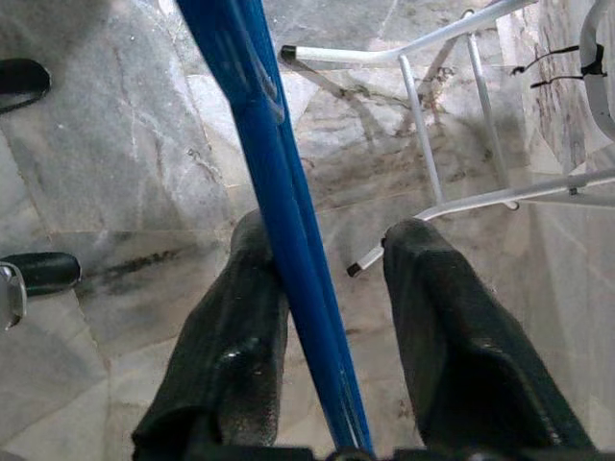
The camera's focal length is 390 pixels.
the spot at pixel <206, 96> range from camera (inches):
29.9
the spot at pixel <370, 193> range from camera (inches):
36.5
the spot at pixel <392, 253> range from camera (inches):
3.6
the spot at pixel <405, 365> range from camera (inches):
3.3
